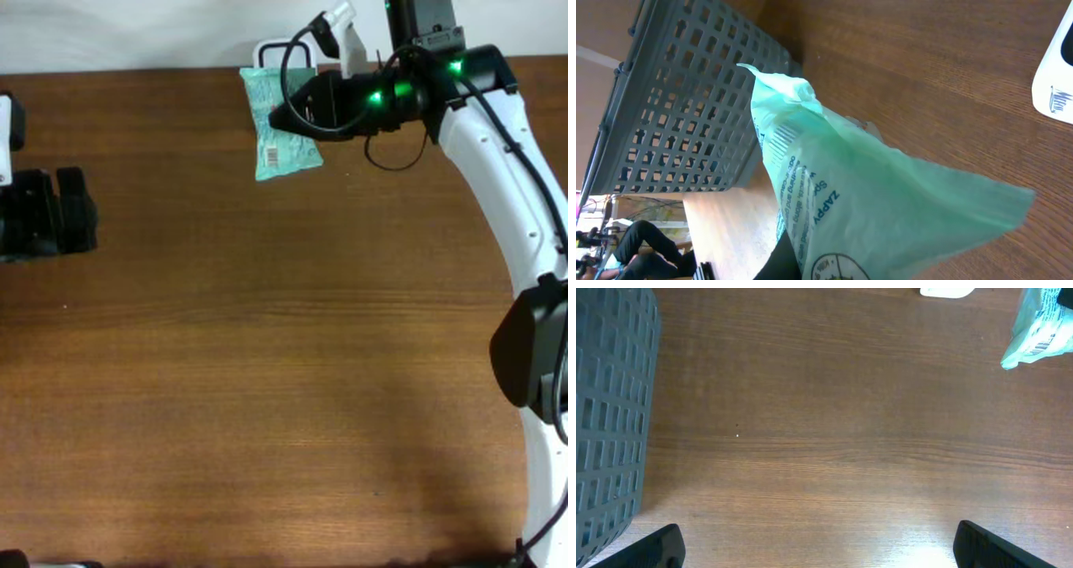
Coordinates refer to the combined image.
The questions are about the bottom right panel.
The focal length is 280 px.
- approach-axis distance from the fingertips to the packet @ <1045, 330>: 19.4 centimeters
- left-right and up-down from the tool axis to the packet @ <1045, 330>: 20.2 centimeters to the right, 5.4 centimeters up
